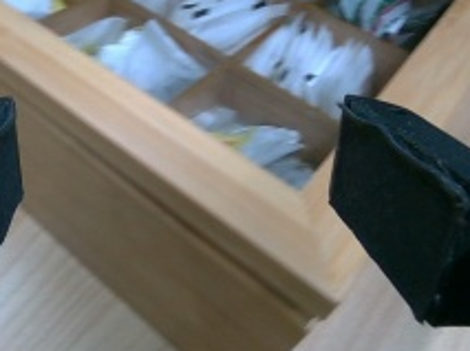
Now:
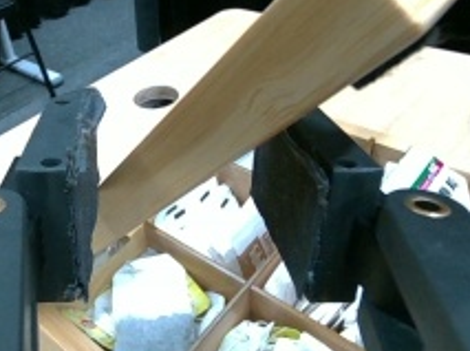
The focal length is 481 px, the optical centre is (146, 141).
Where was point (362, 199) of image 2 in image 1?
on the gripper
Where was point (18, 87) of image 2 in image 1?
out of view
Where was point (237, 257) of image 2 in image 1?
out of view
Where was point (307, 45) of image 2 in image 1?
out of view
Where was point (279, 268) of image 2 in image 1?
out of view
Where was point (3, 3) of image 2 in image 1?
out of view
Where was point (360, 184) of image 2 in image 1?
on the gripper
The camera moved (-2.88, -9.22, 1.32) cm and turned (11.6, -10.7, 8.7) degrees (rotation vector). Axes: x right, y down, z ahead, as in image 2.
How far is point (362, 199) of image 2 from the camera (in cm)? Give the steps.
Match in image 1: it moves with the camera, so can't triangulate
Depth by eye ~ 7.8 cm
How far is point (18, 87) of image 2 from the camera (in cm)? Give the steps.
Match in image 1: out of view, so can't triangulate
Depth by eye ~ 200.7 cm
